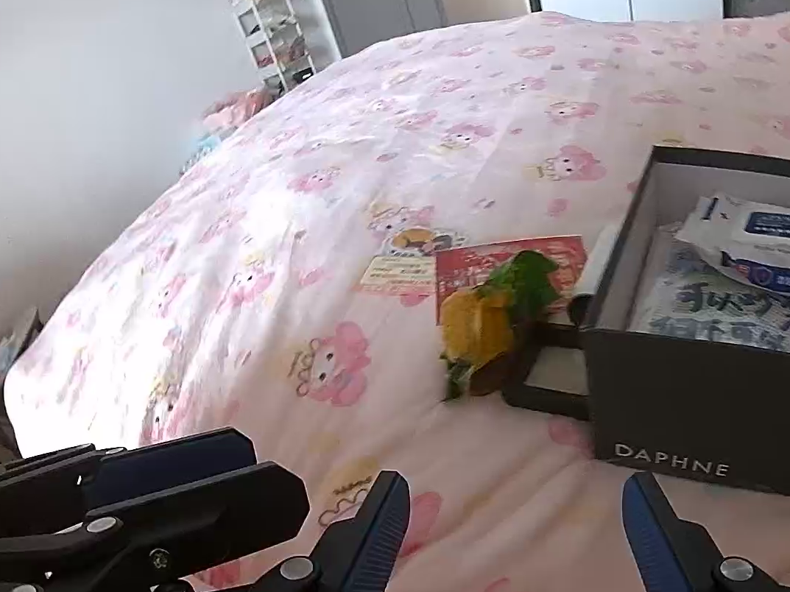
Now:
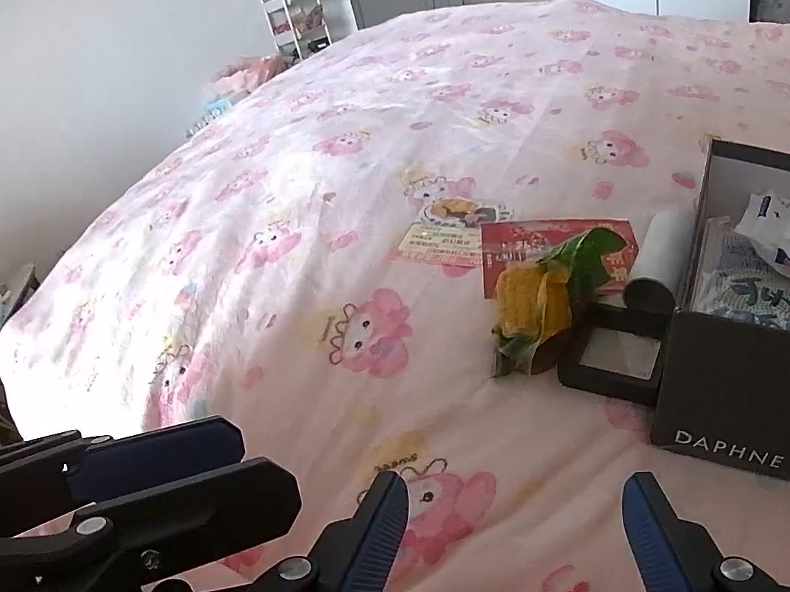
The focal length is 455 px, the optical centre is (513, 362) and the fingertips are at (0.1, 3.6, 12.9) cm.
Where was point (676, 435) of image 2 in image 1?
[615, 449]
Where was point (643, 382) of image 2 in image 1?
[582, 398]
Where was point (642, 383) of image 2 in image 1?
[581, 400]
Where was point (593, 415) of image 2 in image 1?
[536, 433]
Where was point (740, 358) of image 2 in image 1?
[672, 370]
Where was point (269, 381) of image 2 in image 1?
[245, 414]
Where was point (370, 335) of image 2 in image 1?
[333, 367]
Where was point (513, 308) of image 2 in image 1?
[454, 335]
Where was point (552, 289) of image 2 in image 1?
[488, 314]
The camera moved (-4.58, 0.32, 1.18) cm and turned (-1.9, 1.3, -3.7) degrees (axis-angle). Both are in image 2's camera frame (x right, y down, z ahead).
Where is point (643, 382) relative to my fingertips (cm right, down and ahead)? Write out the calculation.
Match in image 1: (582, 398)
Lens distortion: small
With the camera's turn undone = (582, 398) rotated by (1.9, -1.3, 3.7) degrees = (569, 387)
Disparity in x = 569 − 643 = -74 px
Pixels from centre = 569 − 513 = 56 px
Depth = (focal length × move right − pixels from centre × move ahead) ÷ disparity = (455 × (-4.58) − 56 × 1.18) ÷ (-74) = (-2083.9 − 66.08) ÷ (-74) = -2149.98 ÷ (-74) = 29.1 cm
Right of the camera ≈ 8.6 cm
Down from the camera ≈ 1.3 cm
From the fingertips = (right, down, depth) − fingertips = (8.6, 1.3, 29.1) − (0.1, 3.6, 12.9) = (8.5, -2.3, 16.2) cm
If I closed now, would that point be between the fingertips? no
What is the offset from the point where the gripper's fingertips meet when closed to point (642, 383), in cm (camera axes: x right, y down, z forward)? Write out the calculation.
Match in image 1: (581, 400)
Lens distortion: small
With the camera's turn undone = (581, 400) rotated by (1.9, -1.3, 3.7) degrees = (568, 389)
Disparity in x = 568 − 642 = -74 px
Pixels from centre = 568 − 513 = 55 px
Depth = (focal length × move right − pixels from centre × move ahead) ÷ disparity = (455 × (-4.58) − 55 × 1.18) ÷ (-74) = (-2083.9 − 64.9) ÷ (-74) = -2148.8 ÷ (-74) = 29.0 cm
Right of the camera ≈ 8.4 cm
Down from the camera ≈ 1.4 cm
From the fingertips = (right, down, depth) − fingertips = (8.4, 1.4, 29.0) − (0.1, 3.6, 12.9) = (8.3, -2.2, 16.1) cm
If I closed now, would that point be between the fingertips? no
